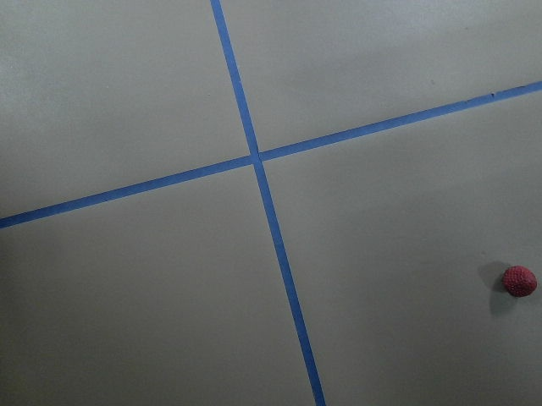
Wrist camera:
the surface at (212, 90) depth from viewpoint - 42.0cm
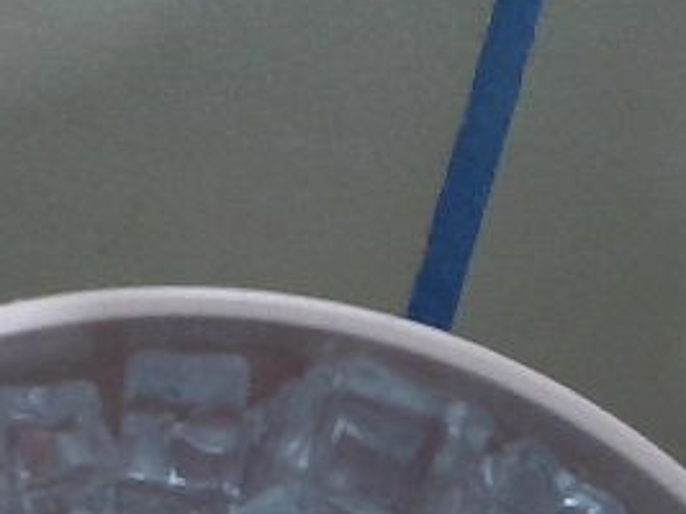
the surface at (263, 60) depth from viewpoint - 24.2cm
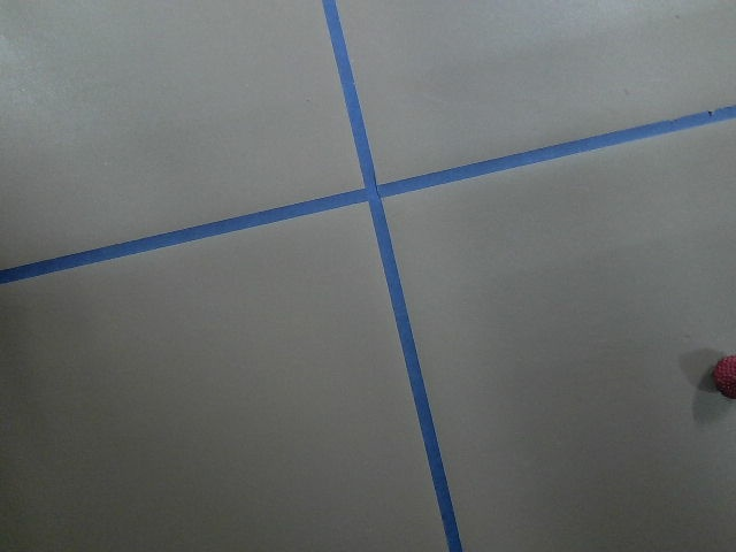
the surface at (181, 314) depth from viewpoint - 39.5cm
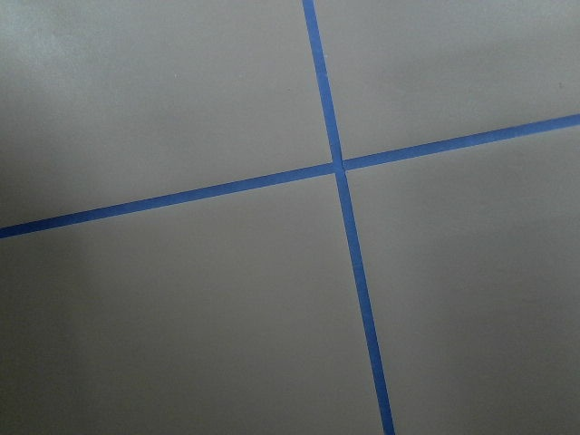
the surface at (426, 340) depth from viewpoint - 38.5cm
